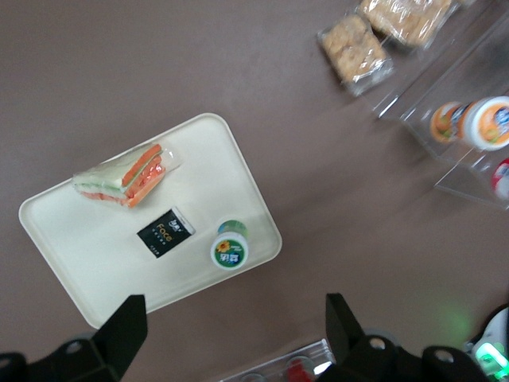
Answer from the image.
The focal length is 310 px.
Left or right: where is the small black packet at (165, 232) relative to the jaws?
left
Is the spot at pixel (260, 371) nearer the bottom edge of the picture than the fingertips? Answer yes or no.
yes
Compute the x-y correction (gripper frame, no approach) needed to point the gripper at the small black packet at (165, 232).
13.9 centimetres left; 5.5 centimetres down
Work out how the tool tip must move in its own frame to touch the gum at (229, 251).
3.3 centimetres left; 6.9 centimetres down; 28.0 centimetres forward
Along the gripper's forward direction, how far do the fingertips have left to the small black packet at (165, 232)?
approximately 33.0 centimetres
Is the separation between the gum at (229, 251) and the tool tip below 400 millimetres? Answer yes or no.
yes
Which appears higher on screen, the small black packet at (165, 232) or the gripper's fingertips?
the small black packet at (165, 232)
